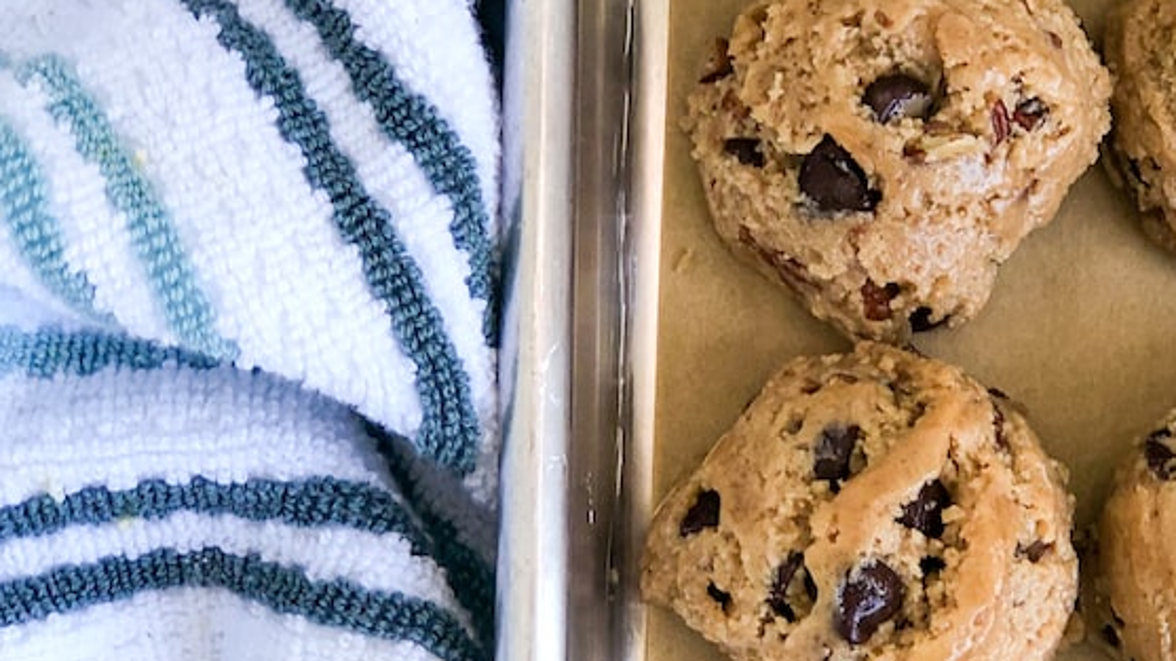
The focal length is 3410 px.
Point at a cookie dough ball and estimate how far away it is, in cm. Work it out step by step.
Position in the image: (877, 550)
Edges: (708, 457), (1054, 649)
Span in the image = sqrt((1054 - 708)^2 + (649 - 457)^2) = 396 px
Actual span: about 4.6 cm
Depth = focal length * actual span / span in the image = 3410 * 4.6 / 396 = 39.6 cm
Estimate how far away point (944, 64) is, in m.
0.39
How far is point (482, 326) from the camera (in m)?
0.41
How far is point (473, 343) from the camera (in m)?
0.41
